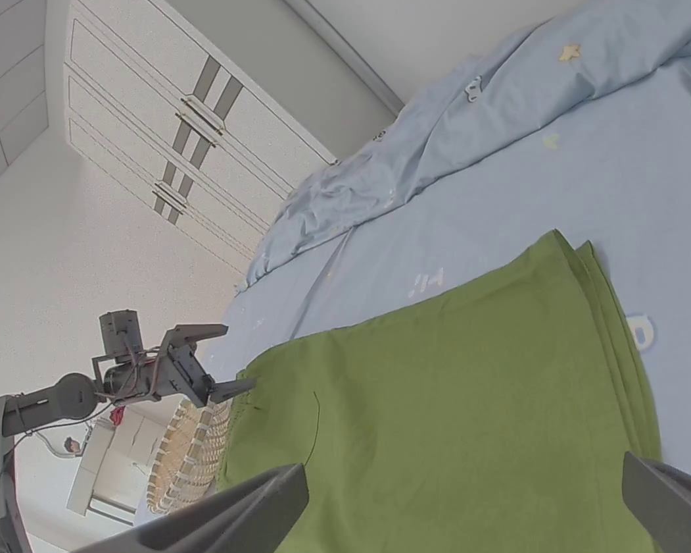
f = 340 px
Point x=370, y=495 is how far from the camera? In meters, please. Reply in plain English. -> Seen from the camera, point x=370, y=495 lies at a depth of 0.230 meters.
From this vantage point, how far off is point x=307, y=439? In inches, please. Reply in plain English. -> The range from the camera to point x=307, y=439 is 13.7 inches.
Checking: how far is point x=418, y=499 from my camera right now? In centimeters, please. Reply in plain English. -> Looking through the camera, point x=418, y=499 is about 19.7 centimeters away.
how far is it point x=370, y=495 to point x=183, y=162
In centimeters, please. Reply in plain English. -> The 3D distance between point x=370, y=495 and point x=183, y=162 comes to 195.5 centimeters.
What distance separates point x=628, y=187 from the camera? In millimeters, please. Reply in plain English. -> The camera sees point x=628, y=187 at a depth of 215 millimeters.
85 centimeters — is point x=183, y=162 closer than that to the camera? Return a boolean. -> False
